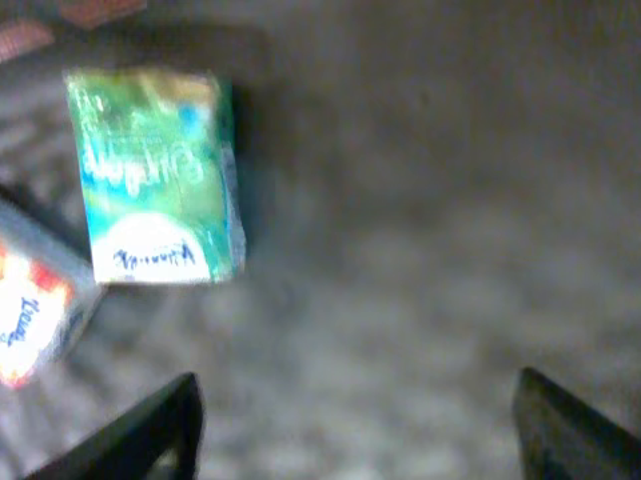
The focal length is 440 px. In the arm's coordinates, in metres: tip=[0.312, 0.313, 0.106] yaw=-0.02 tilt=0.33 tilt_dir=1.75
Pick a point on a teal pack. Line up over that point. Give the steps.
Teal pack: pixel (151, 114)
Going straight down, the gripper lands at: (373, 296)
Gap right in the picture ≈ -0.070 m
Gap up in the picture ≈ 0.068 m
Picture right, in the arm's axes = (cos(yaw), sin(yaw)) = (cos(-0.02), sin(-0.02)) = (1.000, -0.020)
Picture up, in the arm's axes = (-sin(yaw), cos(yaw)) = (0.020, 1.000)
Move = gap right · picture right + gap up · picture up = -0.070 · (1.000, -0.020) + 0.068 · (0.020, 1.000) = (-0.069, 0.069) m
Target = tip + move = (0.312, 0.313) + (-0.069, 0.069) = (0.243, 0.382) m
Distance to move = √((-0.069)² + 0.069²) = 0.098 m
Already lined up (within 0.02 m)? 0.098 ≥ 0.02, so no
